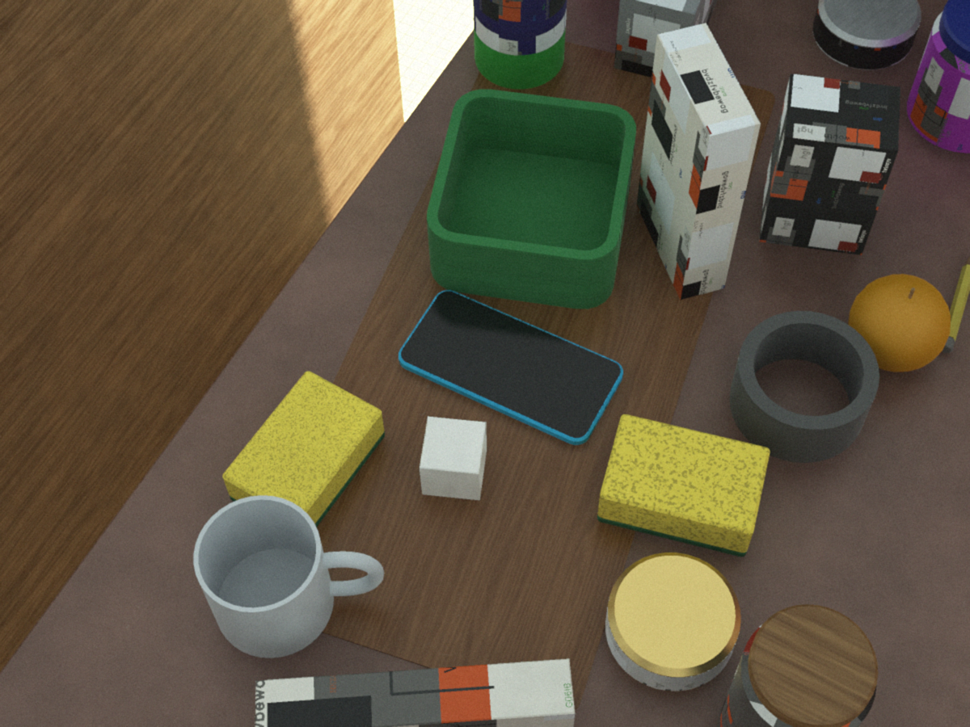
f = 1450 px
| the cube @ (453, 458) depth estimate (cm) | 97.9 |
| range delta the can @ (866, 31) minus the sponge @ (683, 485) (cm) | 22.5 |
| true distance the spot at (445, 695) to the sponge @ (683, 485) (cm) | 21.4 |
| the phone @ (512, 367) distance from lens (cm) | 105.5 |
